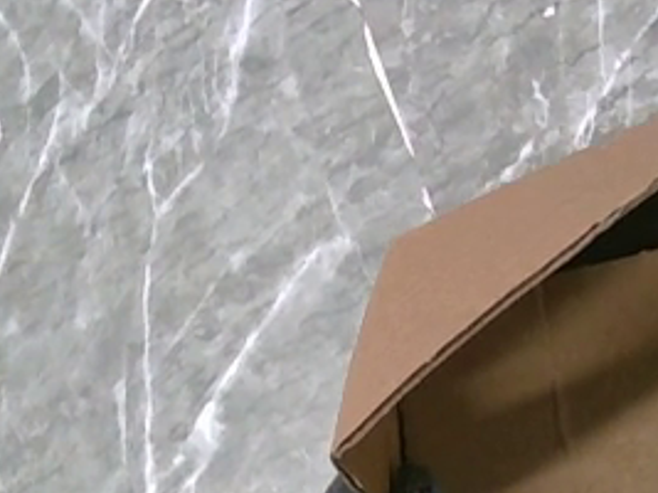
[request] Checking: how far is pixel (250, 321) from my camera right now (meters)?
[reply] 0.39 meters from the camera.
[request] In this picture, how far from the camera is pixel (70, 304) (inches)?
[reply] The camera is 17 inches from pixel (70, 304).
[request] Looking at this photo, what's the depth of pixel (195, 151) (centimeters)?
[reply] Approximately 42 centimeters.
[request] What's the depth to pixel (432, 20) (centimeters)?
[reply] Somewhere near 39 centimeters.
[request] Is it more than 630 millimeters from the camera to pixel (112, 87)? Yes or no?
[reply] no
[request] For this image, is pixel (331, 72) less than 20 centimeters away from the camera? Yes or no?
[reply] no
